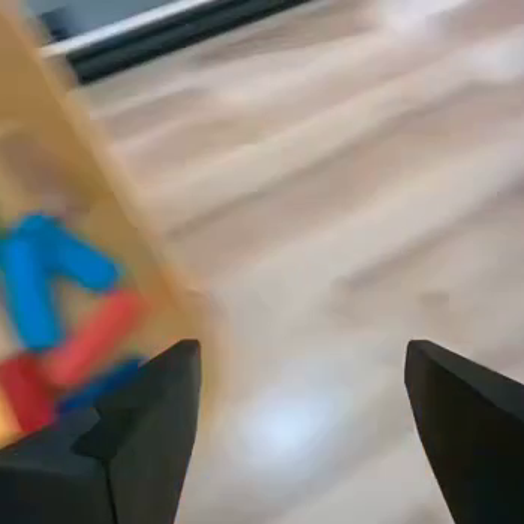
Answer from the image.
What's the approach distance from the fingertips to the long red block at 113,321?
About 20.5 cm
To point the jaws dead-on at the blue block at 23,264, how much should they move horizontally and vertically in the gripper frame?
Left 17.0 cm and down 4.8 cm
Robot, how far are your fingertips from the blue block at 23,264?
About 27.3 cm
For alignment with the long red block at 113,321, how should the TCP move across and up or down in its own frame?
Left 11.3 cm and down 8.9 cm
